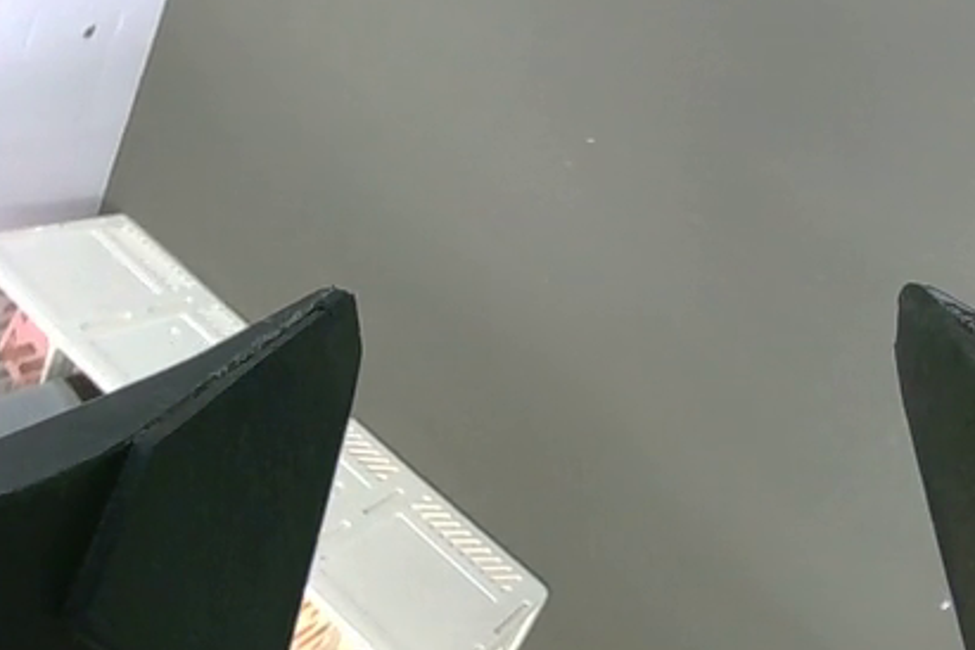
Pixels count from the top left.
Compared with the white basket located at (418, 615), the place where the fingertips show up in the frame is higher.
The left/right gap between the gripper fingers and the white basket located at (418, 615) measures 0.083 metres to the left.
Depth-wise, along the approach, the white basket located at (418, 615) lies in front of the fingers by 0.029 metres.
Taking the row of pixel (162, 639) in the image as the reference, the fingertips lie above it.
